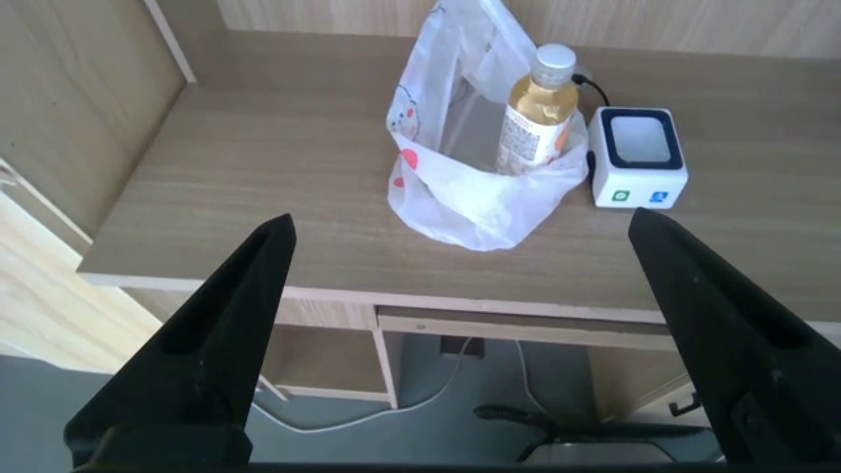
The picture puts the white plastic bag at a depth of 52.8 centimeters.
